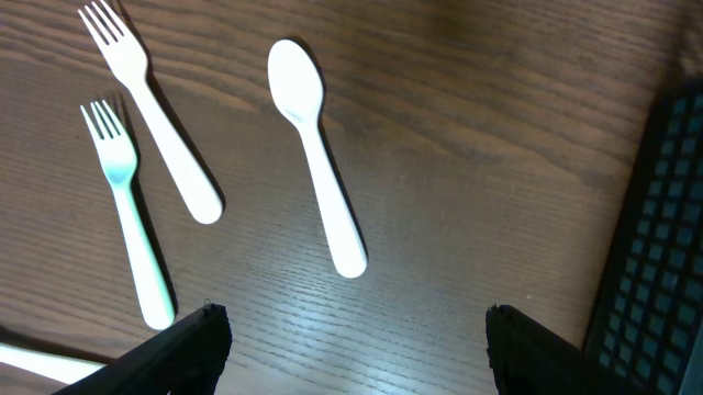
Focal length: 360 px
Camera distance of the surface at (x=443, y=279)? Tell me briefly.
Roughly 0.246 meters from the viewpoint.
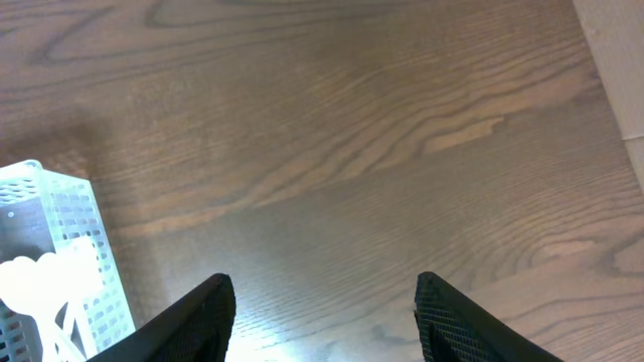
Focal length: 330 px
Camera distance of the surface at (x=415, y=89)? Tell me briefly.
Roughly 0.421 meters from the viewpoint.
